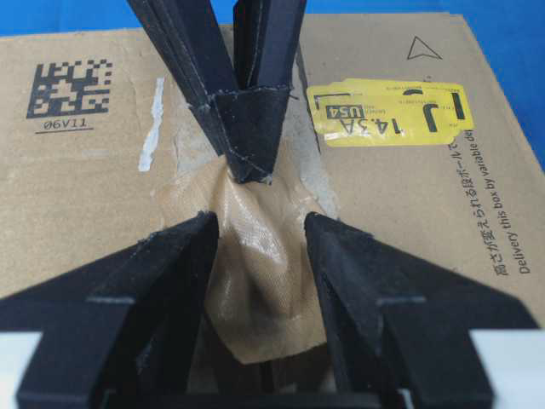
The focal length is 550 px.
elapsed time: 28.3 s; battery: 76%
> Which one is farther, camera-wise: the surface at (433, 31) or the yellow sticker at (387, 112)?
The surface at (433, 31).
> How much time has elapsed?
The elapsed time is 28.3 s.
> I'm wondering how far the yellow sticker at (387, 112) is from the surface at (433, 31).
About 58 mm.
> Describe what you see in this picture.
Black gripper fingers are at a cardboard box with a piece of shiny brown tape, a torn yellow label and a printed square code, all on a blue surface.
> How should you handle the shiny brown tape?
Pinch it and peel slowly.
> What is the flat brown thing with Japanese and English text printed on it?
A cardboard box.
